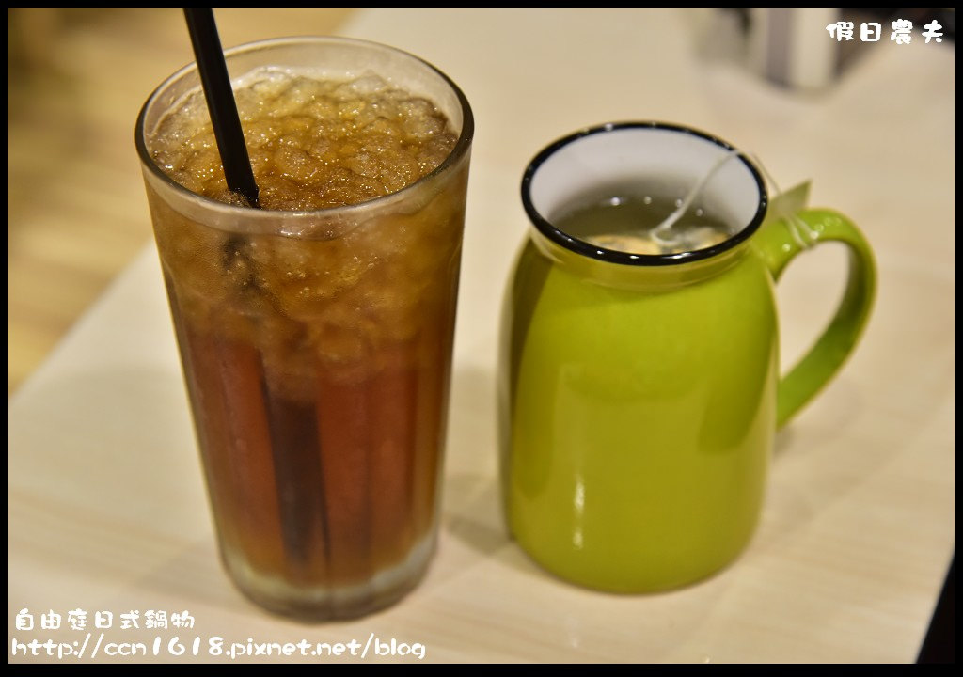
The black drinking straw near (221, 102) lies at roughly 0.442m from the camera.
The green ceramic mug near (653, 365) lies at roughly 0.496m from the camera.
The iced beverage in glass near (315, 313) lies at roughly 0.464m from the camera.
